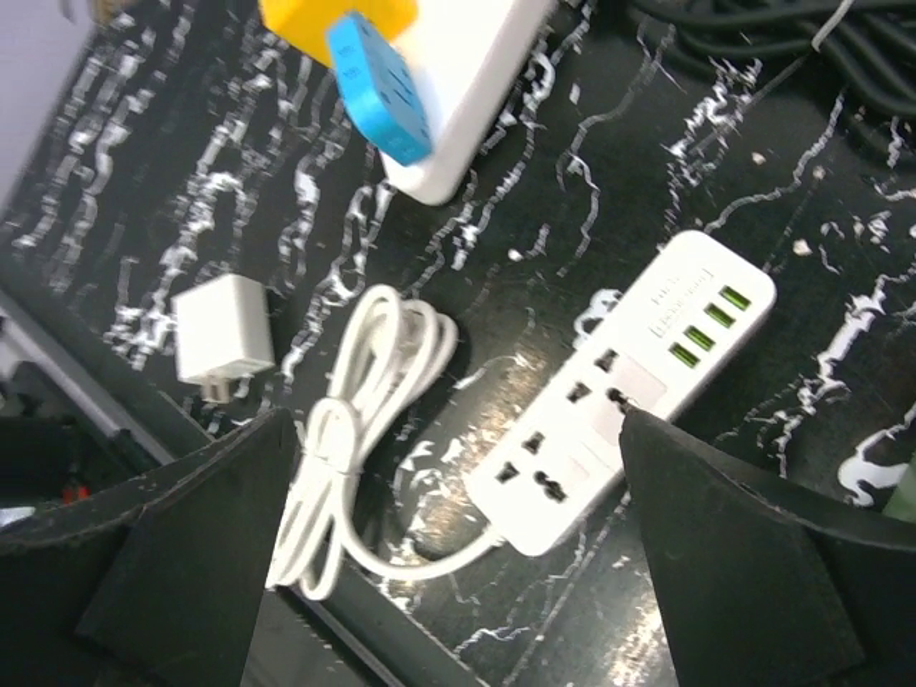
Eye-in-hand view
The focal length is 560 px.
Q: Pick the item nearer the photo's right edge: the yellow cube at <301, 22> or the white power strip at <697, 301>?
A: the white power strip
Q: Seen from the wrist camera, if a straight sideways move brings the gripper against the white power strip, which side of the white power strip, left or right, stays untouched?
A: right
